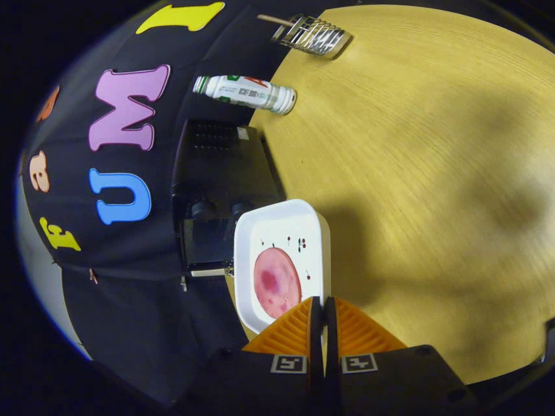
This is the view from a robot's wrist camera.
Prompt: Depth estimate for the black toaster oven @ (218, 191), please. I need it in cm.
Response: I'd estimate 31.1 cm.

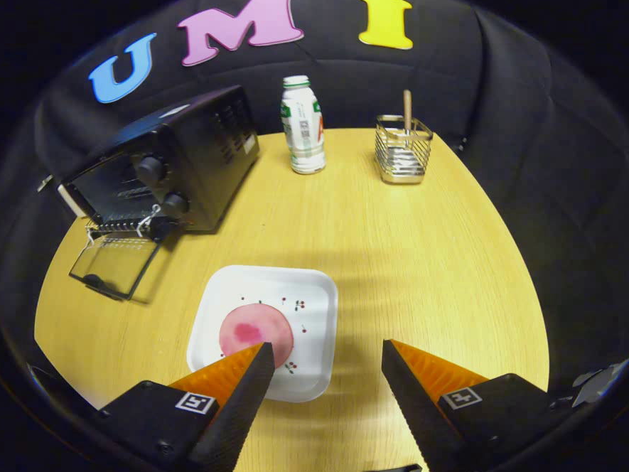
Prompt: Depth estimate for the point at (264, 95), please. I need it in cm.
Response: I'd estimate 55.0 cm.

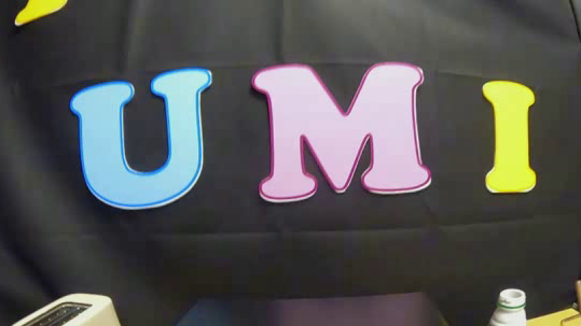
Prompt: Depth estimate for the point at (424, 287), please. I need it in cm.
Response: I'd estimate 70.0 cm.

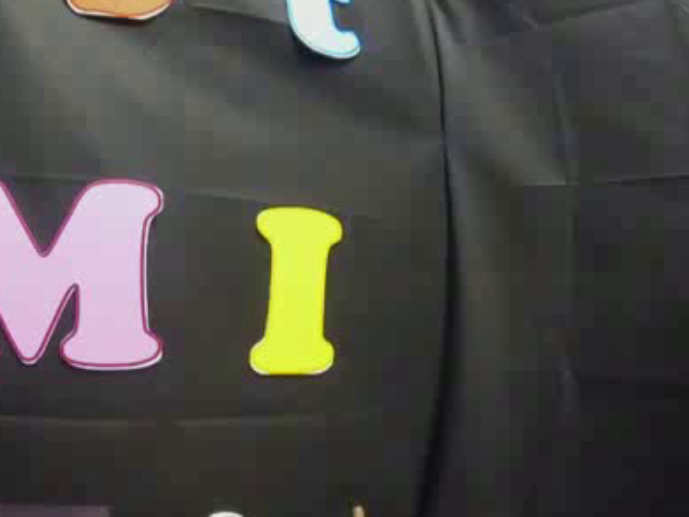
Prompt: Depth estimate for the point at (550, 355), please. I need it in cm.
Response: I'd estimate 100.3 cm.

